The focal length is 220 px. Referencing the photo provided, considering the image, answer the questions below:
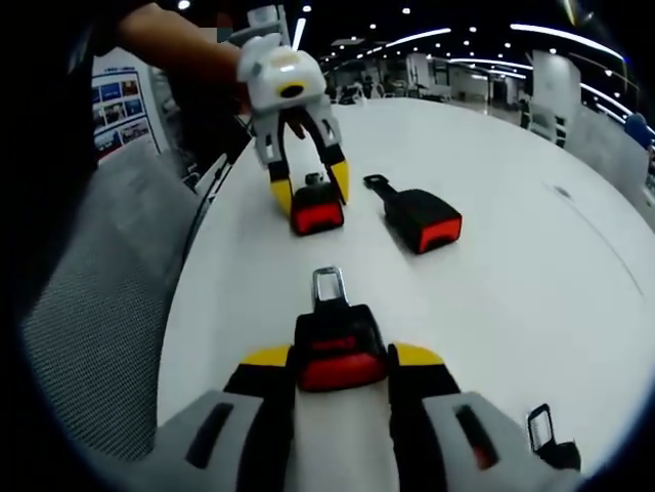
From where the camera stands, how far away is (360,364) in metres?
0.099

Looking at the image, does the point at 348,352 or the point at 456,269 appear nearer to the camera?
the point at 348,352

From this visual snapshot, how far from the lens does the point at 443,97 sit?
4058 millimetres

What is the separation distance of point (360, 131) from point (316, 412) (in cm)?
59.0

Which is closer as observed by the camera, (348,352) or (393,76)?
(348,352)

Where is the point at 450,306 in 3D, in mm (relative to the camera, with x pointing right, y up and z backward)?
(81, -38, -132)

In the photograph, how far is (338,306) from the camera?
135 millimetres

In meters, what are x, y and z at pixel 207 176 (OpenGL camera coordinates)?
(-0.431, 0.254, -0.607)

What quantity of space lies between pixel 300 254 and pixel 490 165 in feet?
1.173

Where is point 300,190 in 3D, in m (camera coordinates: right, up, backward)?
(-0.039, 0.069, -0.234)

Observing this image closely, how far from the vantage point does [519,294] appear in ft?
0.400

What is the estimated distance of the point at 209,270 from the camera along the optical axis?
0.661 feet

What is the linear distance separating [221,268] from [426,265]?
193mm

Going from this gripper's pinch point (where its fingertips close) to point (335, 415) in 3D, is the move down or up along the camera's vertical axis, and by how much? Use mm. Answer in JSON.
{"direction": "down", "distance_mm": 29}

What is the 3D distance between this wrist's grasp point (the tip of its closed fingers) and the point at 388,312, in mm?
41

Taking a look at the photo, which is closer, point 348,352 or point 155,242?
point 348,352

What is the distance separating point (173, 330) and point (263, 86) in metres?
0.235

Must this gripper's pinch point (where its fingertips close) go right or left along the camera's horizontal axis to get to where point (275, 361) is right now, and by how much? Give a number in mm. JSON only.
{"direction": "left", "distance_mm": 30}

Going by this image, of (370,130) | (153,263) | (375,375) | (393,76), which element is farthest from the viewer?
(393,76)

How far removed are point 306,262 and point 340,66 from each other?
264.07 inches

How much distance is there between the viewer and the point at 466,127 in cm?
50.2

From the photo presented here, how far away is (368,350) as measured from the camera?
0.103 m

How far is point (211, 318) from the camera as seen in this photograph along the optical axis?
15.6cm

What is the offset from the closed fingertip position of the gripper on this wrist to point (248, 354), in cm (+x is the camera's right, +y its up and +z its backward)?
(-6.4, -0.9, -0.5)

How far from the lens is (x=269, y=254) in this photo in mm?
203

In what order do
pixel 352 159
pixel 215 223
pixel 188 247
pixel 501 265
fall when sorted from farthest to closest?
1. pixel 352 159
2. pixel 215 223
3. pixel 188 247
4. pixel 501 265

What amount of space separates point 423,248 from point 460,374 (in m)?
0.100
